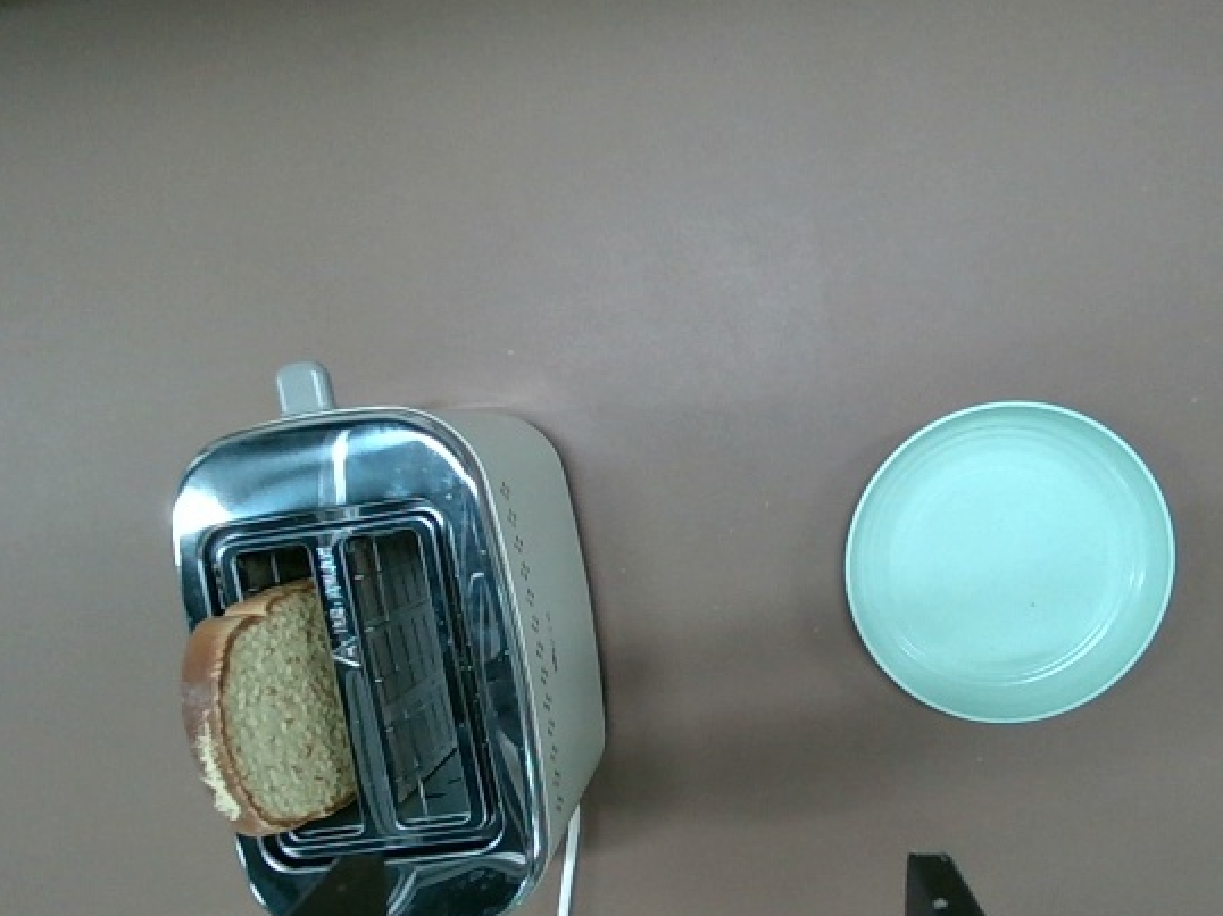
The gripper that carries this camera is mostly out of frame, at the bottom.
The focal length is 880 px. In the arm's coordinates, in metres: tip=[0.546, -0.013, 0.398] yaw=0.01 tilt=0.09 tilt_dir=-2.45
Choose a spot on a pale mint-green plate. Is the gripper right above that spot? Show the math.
Pale mint-green plate: pixel (1008, 558)
Spot straight below the gripper: (736, 542)
Offset right in the picture ~ 0.171 m
Offset up in the picture ~ -0.011 m
Picture right, in the arm's axes = (cos(yaw), sin(yaw)) = (cos(0.01), sin(0.01)) = (1.000, 0.010)
Picture up, in the arm's axes = (-sin(yaw), cos(yaw)) = (-0.010, 1.000)
Move = offset right * picture right + offset up * picture up = 0.171 * (1.000, 0.010) + (-0.011) * (-0.010, 1.000) = (0.171, -0.009) m
Target = tip + move = (0.546, -0.013) + (0.171, -0.009) = (0.717, -0.022) m
Length of the move = sqrt(0.171**2 + (-0.009)**2) = 0.171 m
Lined up (within 0.02 m)? 0.171 >= 0.02, so no
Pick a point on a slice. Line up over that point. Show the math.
Slice: pixel (260, 689)
Spot straight below the gripper: (736, 542)
Offset right in the picture ~ -0.198 m
Offset up in the picture ~ -0.031 m
Picture right, in the arm's axes = (cos(yaw), sin(yaw)) = (cos(0.01), sin(0.01)) = (1.000, 0.010)
Picture up, in the arm's axes = (-sin(yaw), cos(yaw)) = (-0.010, 1.000)
Move = offset right * picture right + offset up * picture up = -0.198 * (1.000, 0.010) + (-0.031) * (-0.010, 1.000) = (-0.198, -0.033) m
Target = tip + move = (0.546, -0.013) + (-0.198, -0.033) = (0.348, -0.046) m
Length of the move = sqrt((-0.198)**2 + (-0.033)**2) = 0.201 m
Already lined up (within 0.02 m)? 0.201 >= 0.02, so no
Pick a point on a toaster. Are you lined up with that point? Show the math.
Toaster: pixel (428, 523)
Spot straight below the gripper: (736, 542)
Offset right in the picture ~ -0.129 m
Offset up in the picture ~ 0.037 m
Picture right, in the arm's axes = (cos(yaw), sin(yaw)) = (cos(0.01), sin(0.01)) = (1.000, 0.010)
Picture up, in the arm's axes = (-sin(yaw), cos(yaw)) = (-0.010, 1.000)
Move = offset right * picture right + offset up * picture up = -0.129 * (1.000, 0.010) + 0.037 * (-0.010, 1.000) = (-0.129, 0.036) m
Target = tip + move = (0.546, -0.013) + (-0.129, 0.036) = (0.417, 0.023) m
Length of the move = sqrt((-0.129)**2 + 0.036**2) = 0.134 m
Lined up (within 0.02 m)? 0.134 >= 0.02, so no
